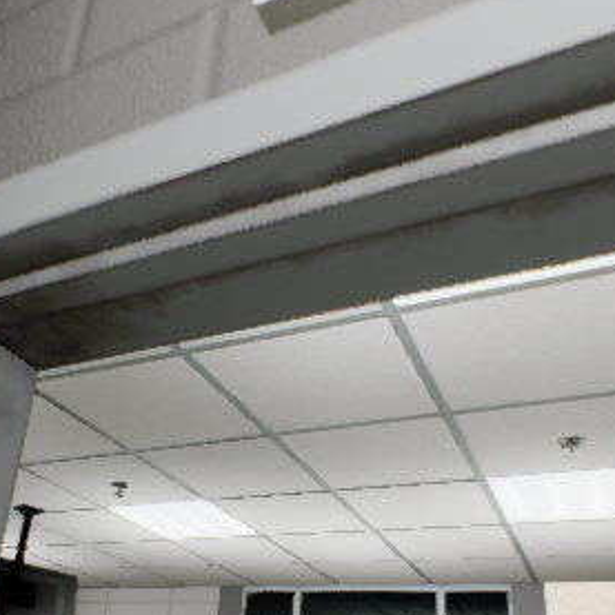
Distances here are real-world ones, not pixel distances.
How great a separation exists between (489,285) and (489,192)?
2252 millimetres

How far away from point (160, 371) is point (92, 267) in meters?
2.82

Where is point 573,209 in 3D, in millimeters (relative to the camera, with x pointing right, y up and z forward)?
(231, 77, 699)

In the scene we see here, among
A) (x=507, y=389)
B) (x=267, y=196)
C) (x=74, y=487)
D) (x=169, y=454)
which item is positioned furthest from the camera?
(x=74, y=487)

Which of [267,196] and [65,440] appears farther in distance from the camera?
[65,440]

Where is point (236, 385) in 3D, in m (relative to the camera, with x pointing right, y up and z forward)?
(-0.37, -0.40, 3.60)

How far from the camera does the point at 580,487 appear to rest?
4.56 meters

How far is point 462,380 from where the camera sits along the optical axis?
11.4 feet

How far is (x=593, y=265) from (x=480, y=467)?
1971 mm

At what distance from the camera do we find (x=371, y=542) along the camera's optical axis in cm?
594

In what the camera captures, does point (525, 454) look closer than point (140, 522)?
Yes

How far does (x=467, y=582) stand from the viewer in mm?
6981

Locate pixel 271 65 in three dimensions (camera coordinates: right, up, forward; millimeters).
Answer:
(-39, 218, 739)

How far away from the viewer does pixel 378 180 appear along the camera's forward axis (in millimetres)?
659

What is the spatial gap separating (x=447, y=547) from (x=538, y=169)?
19.0 ft

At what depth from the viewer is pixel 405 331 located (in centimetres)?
315

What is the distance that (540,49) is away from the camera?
0.58 meters

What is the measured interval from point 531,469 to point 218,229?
4.06 m

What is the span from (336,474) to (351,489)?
324mm

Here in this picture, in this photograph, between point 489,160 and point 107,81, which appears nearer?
point 489,160

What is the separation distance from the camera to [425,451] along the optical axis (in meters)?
4.20

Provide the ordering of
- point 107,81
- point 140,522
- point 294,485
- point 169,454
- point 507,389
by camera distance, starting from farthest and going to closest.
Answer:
point 140,522 → point 294,485 → point 169,454 → point 507,389 → point 107,81

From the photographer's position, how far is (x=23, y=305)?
814 millimetres
